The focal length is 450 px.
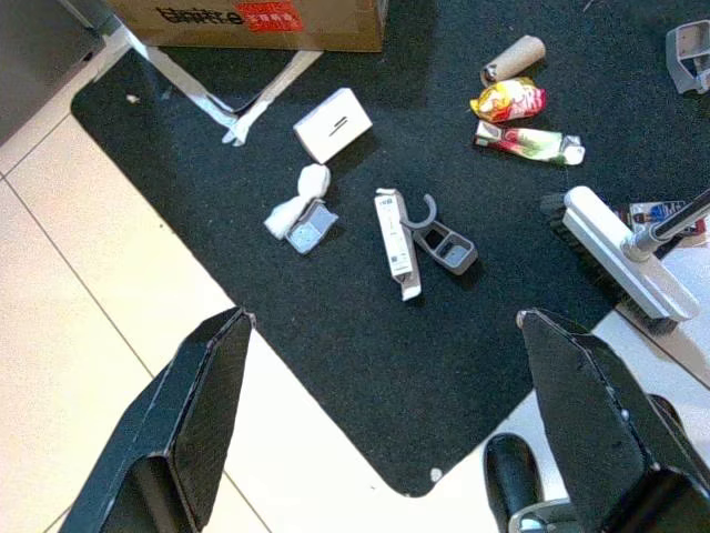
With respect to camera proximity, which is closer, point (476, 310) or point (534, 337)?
point (534, 337)

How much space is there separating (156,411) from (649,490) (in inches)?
2.99

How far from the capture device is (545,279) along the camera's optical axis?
25.30 inches

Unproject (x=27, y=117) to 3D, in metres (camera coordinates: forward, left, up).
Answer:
(0.869, 0.641, 0.296)

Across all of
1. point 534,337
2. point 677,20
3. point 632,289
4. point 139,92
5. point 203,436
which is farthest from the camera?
point 139,92

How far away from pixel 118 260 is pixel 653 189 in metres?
0.865

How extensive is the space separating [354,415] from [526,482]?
0.247 m

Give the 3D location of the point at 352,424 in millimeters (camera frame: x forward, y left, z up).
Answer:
(660, 6, -229)

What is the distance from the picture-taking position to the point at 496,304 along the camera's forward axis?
64.8 centimetres

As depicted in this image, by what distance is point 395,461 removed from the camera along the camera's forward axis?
64.1 centimetres

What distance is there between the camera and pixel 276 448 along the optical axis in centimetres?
67.7

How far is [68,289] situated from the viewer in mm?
800

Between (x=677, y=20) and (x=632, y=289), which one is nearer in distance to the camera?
(x=632, y=289)

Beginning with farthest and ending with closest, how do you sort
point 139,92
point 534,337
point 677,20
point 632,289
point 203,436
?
point 139,92 → point 677,20 → point 632,289 → point 534,337 → point 203,436

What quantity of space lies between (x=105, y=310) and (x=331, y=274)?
1.337ft

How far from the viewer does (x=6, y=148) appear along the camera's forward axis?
2.869 ft

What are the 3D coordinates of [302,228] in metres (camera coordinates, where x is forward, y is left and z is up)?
(0.711, 0.085, 0.064)

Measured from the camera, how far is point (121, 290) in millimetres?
775

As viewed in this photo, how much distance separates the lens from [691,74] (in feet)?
2.112

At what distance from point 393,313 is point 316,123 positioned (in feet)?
1.020

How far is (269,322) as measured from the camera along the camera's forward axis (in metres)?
0.707

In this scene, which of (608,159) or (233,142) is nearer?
(608,159)

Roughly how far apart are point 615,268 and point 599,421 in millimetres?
568
